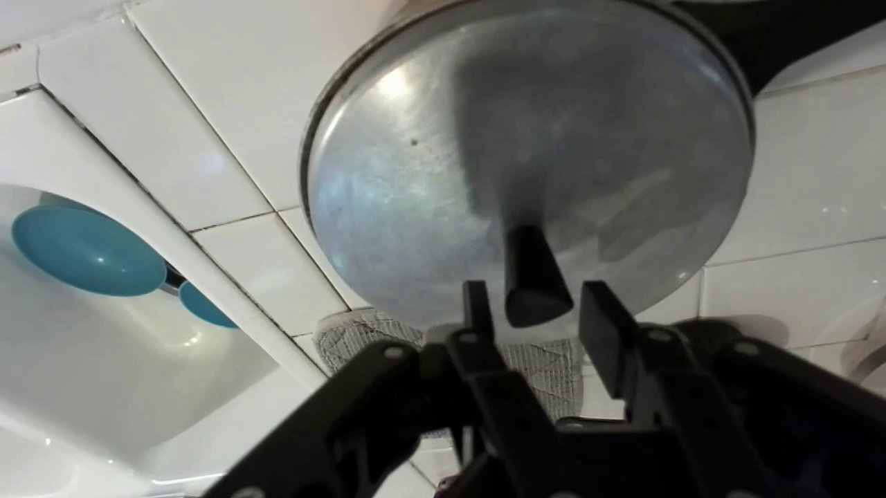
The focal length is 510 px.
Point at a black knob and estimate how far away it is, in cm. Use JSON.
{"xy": [534, 277], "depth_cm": 17.3}
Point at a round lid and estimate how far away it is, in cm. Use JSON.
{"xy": [408, 194], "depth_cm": 18.4}
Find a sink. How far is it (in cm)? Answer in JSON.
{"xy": [104, 366], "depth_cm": 63.7}
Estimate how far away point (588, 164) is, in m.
0.175
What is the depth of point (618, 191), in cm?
18.4
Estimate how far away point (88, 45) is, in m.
0.206
